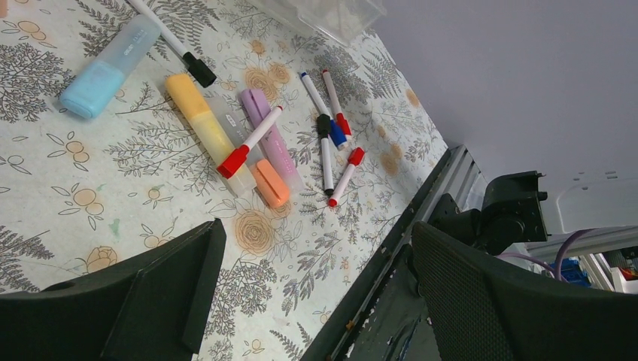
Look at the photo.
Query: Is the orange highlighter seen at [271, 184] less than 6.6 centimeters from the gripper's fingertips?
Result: No.
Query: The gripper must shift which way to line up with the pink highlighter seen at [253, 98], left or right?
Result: Left.
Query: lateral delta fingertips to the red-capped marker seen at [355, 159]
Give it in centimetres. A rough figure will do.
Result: 5 centimeters to the right.
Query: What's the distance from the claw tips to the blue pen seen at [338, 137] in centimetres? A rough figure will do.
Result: About 27 centimeters.
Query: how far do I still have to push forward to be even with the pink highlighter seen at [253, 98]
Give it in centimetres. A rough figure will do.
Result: About 19 centimeters.
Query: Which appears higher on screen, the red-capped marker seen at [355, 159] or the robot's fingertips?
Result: The red-capped marker seen at [355, 159].
